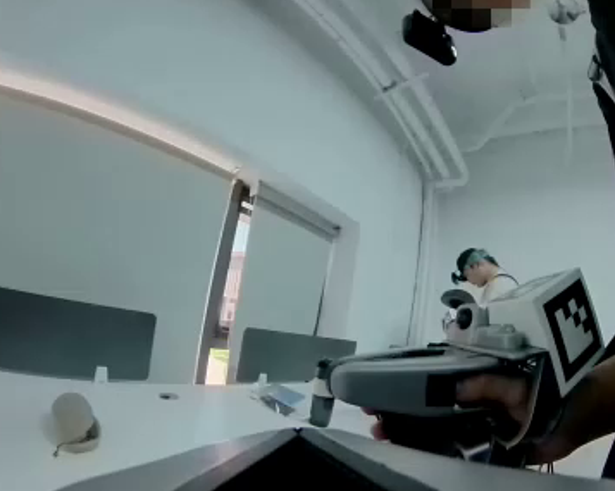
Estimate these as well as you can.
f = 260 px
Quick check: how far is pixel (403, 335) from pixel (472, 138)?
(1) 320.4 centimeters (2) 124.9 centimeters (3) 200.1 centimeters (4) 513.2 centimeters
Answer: 3
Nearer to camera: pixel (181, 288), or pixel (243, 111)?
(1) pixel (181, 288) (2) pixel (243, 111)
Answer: 1
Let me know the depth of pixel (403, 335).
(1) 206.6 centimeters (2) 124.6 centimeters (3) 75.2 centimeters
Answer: 1
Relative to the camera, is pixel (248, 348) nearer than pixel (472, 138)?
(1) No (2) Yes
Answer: 2
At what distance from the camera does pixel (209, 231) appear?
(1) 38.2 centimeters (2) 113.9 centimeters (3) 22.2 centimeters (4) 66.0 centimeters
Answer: 2
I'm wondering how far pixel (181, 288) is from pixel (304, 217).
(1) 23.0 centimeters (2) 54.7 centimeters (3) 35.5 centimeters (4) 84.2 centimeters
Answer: 4
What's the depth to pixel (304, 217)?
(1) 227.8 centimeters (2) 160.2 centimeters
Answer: 2
